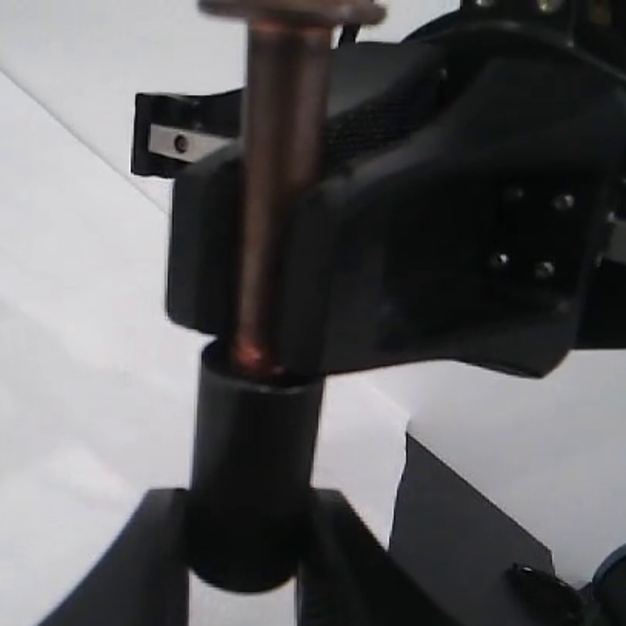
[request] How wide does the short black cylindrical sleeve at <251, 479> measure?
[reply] 1.6 cm
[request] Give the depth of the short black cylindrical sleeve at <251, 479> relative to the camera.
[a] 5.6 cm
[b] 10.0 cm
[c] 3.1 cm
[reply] b
